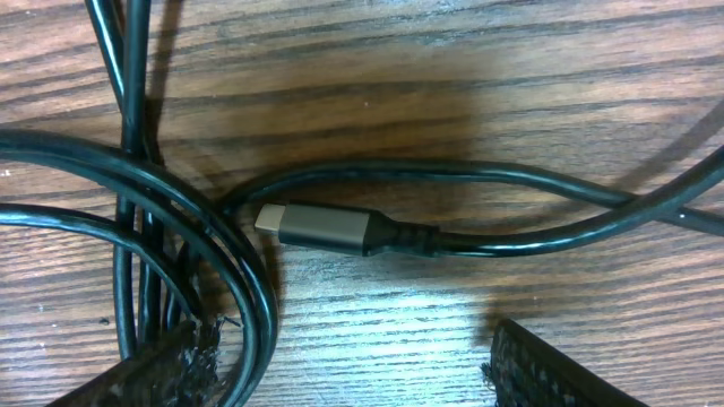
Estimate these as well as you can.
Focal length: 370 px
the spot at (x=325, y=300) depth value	0.101 meters.
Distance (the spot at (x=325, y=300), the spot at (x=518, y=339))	0.049 meters.
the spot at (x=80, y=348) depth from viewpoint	0.112 meters.
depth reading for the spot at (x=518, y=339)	0.080 meters.
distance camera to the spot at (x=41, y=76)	0.086 meters.
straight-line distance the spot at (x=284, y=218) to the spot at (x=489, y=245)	0.050 meters.
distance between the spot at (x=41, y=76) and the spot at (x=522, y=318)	0.135 meters.
